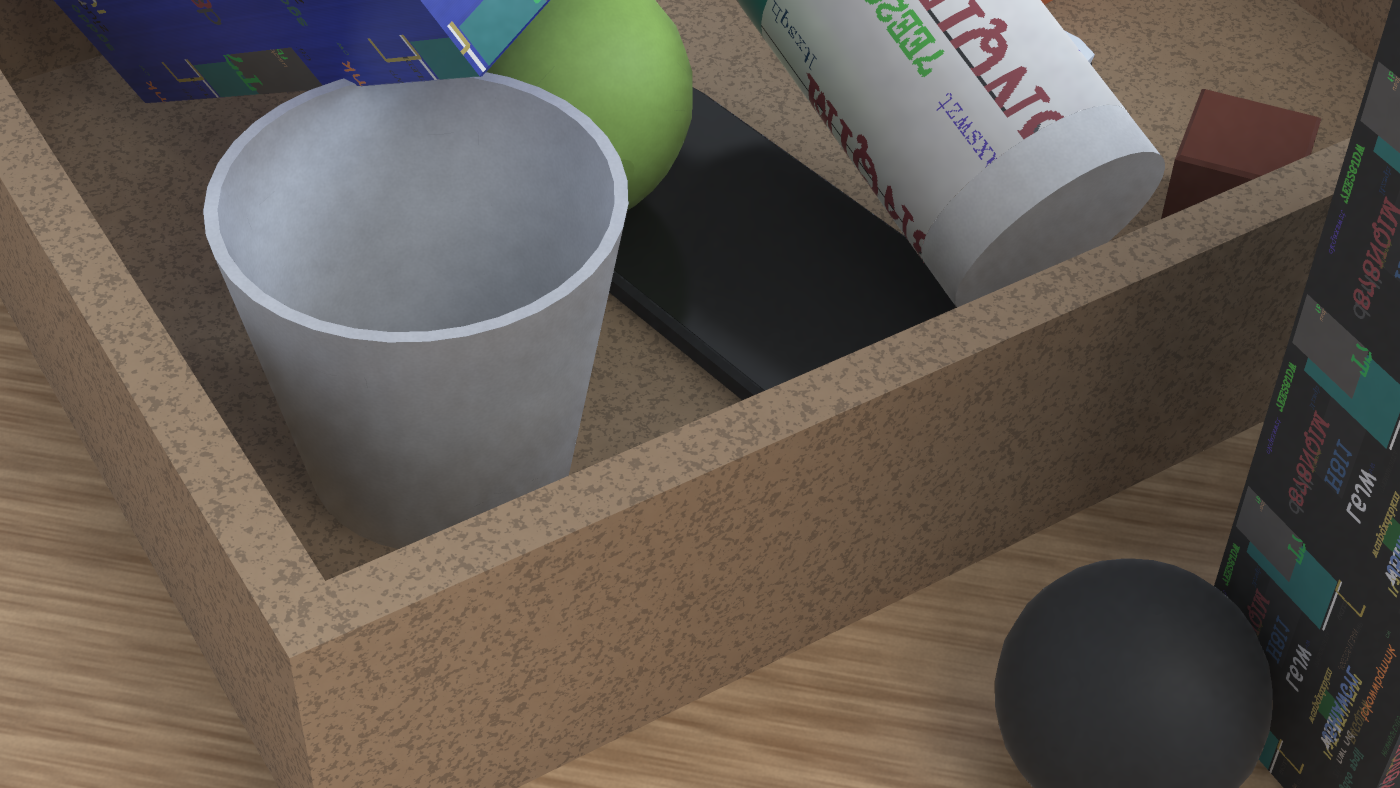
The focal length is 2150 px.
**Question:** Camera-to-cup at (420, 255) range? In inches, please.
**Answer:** 20.6 inches

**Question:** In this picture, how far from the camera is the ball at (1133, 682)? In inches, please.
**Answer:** 16.5 inches

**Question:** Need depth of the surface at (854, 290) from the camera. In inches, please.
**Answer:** 21.9 inches

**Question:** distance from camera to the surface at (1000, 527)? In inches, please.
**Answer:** 19.8 inches

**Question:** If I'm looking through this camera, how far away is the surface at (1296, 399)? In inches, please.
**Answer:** 16.3 inches

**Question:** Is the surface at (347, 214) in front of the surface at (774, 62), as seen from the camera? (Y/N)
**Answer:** Y

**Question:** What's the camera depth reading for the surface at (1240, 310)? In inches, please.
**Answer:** 19.7 inches

